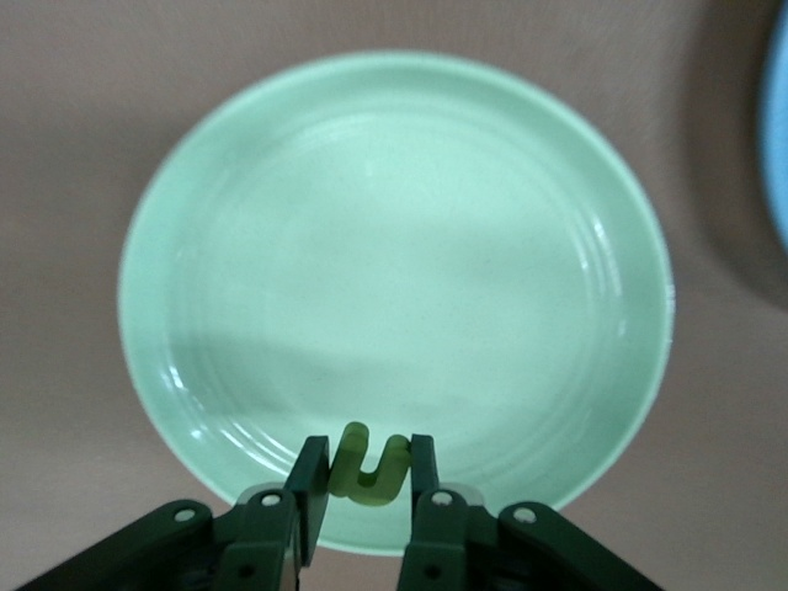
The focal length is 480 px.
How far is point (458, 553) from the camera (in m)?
0.091
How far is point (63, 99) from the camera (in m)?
0.169
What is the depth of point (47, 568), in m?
0.254
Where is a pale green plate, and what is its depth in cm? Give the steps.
Location: (223, 248)
Opposite edges: (120, 269), (674, 292)
Size in pixels = sqrt((674 - 120)**2 + (292 - 269)**2) = 554 px
True size ~ 18.9 cm
Depth = focal length * true size / size in pixels = 480 * 18.9 / 554 = 16.4 cm
